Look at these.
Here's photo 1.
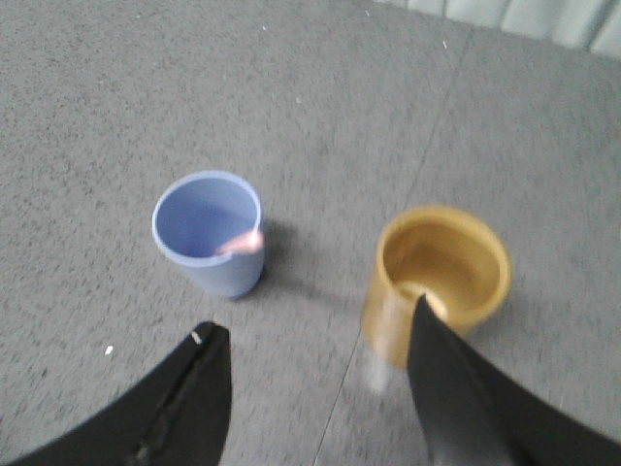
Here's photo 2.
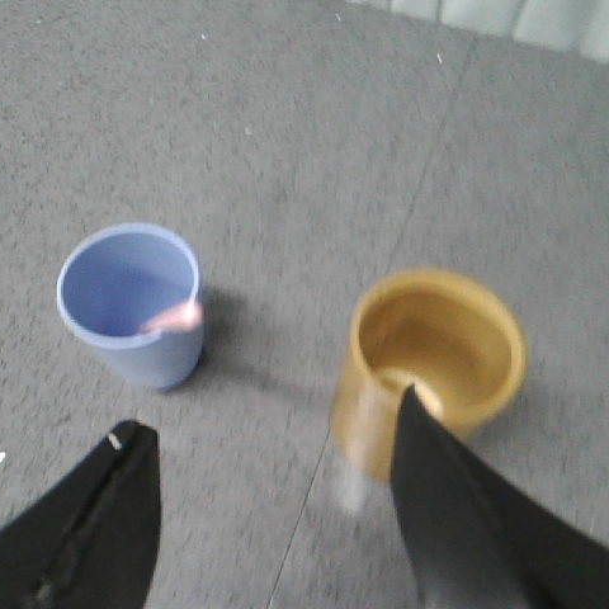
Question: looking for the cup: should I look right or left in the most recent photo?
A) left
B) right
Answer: B

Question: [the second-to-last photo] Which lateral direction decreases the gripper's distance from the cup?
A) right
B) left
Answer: A

